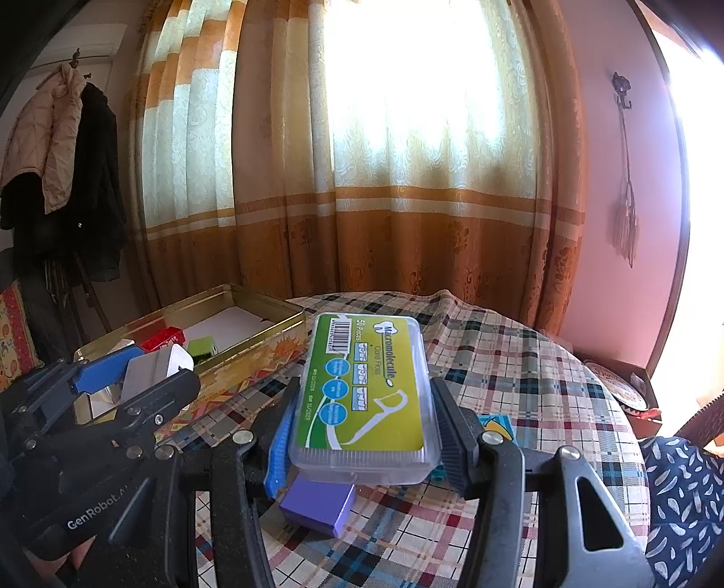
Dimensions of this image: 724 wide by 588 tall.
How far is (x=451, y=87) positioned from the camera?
479mm

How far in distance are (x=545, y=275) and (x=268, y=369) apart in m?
0.594

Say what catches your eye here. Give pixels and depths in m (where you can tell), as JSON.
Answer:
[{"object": "purple box", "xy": [319, 501], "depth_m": 0.141}, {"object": "patterned cushion", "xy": [683, 497]}, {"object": "checked tablecloth", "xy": [521, 362], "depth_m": 0.281}, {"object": "green label", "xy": [367, 388], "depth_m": 0.101}]

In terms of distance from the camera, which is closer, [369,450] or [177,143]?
[369,450]

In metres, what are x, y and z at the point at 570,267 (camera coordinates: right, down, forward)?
(0.453, -0.099, 0.488)

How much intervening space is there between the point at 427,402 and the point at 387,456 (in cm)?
2.6

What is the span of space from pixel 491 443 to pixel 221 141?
1.076 m

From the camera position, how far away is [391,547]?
123 millimetres

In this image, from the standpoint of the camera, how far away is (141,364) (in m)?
0.126

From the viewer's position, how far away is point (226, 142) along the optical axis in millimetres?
743

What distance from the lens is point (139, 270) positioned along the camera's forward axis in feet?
4.075

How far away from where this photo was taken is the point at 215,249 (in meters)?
0.955

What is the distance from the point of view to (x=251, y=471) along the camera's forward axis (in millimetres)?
64

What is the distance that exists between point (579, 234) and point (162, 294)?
5.744 ft

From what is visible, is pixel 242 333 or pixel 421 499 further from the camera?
pixel 242 333

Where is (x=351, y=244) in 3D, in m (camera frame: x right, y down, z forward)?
(-0.036, -0.178, 0.727)

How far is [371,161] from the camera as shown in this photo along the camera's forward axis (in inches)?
26.12

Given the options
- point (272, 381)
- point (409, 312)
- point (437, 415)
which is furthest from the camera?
point (409, 312)
